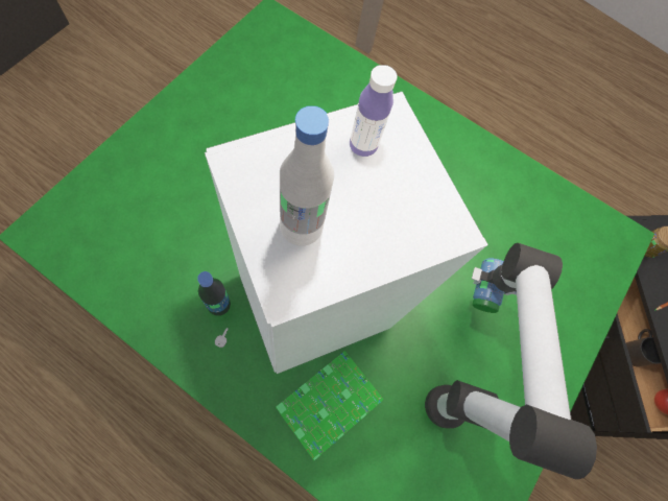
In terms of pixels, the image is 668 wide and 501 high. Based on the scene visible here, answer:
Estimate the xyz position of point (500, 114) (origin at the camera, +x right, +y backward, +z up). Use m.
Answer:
(0.909, -2.510, 0.746)

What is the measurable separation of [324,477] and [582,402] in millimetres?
1194

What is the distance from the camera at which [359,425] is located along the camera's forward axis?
109.6 cm

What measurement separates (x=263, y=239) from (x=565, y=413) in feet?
1.62

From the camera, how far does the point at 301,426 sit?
107.1 cm

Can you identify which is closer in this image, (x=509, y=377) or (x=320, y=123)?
(x=320, y=123)

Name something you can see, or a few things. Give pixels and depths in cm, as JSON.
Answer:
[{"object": "bottle", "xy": [373, 112], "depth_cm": 57.2}, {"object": "book", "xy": [329, 405], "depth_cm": 109.5}]

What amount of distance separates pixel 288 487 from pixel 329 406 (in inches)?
34.08

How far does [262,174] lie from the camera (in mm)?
636

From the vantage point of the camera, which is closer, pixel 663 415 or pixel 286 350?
pixel 286 350

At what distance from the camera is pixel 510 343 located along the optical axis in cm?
121.1

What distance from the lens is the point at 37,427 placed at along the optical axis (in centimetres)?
171.8

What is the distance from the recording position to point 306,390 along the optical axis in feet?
3.61

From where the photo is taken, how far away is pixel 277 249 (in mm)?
599

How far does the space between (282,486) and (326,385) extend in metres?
0.88

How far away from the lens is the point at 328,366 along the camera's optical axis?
1.13m

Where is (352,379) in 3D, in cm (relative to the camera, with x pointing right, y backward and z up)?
(4.5, -112.3, -32.1)

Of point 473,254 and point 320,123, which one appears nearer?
point 320,123
